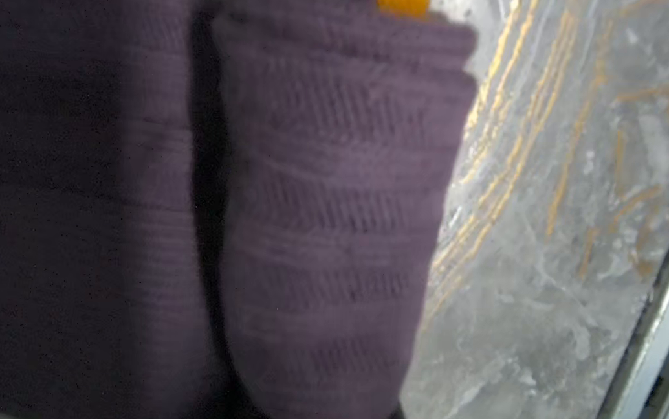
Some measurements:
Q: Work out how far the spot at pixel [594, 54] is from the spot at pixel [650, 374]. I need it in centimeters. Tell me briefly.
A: roughly 9.8 cm
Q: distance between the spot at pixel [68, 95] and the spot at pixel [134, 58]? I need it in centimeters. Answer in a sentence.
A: The distance is about 1.6 cm.
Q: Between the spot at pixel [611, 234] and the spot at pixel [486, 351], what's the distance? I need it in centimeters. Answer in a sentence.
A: They're about 4.6 cm apart.
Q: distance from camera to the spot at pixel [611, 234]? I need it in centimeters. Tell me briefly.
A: About 11.9 cm from the camera.
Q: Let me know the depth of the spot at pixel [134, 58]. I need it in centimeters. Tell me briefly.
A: 7.8 cm.
